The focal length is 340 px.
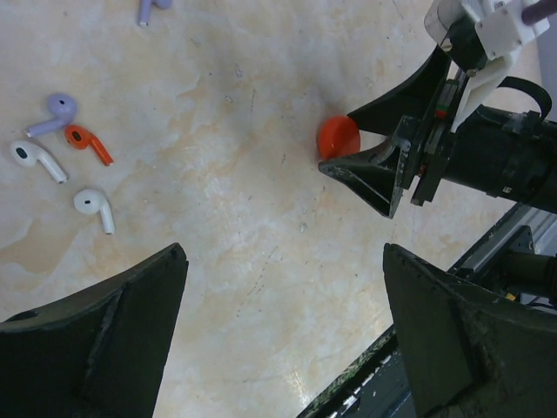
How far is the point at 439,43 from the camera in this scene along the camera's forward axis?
0.579 feet

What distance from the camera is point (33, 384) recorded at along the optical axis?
0.062m

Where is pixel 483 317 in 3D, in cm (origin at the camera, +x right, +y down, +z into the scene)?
(4.4, 2.3, 7.3)

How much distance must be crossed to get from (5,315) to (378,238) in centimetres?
32.4

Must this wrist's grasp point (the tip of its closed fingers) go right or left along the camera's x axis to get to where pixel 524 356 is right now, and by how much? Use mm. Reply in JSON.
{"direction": "right", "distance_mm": 42}

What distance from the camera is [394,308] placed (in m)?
0.132

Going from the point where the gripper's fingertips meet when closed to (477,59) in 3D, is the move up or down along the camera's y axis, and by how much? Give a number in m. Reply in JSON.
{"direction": "up", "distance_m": 0.098}

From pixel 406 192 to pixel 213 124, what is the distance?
24.6cm

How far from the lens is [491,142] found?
218 mm

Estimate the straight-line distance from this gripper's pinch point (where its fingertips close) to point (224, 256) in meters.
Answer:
0.135

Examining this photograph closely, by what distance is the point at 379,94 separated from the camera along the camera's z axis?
36.9 centimetres

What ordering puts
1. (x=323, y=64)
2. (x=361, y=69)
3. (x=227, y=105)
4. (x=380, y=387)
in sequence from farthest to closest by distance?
(x=380, y=387) → (x=361, y=69) → (x=323, y=64) → (x=227, y=105)

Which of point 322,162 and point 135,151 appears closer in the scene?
point 135,151

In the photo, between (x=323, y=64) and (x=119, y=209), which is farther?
(x=323, y=64)

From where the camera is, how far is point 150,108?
0.780 ft

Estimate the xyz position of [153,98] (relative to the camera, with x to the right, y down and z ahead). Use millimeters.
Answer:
(-91, -78, 238)

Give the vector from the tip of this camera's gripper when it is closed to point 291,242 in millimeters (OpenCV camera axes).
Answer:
(7, 11, 161)

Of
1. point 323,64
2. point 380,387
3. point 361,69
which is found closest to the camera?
point 323,64

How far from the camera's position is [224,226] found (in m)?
0.272

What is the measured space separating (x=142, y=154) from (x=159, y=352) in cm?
15.6

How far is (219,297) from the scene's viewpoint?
0.273 m

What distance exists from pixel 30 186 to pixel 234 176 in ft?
0.443

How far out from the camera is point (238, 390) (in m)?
0.287

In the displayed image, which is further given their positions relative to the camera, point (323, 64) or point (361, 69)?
point (361, 69)

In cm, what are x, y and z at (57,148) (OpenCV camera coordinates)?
(-13.9, -3.8, 20.8)
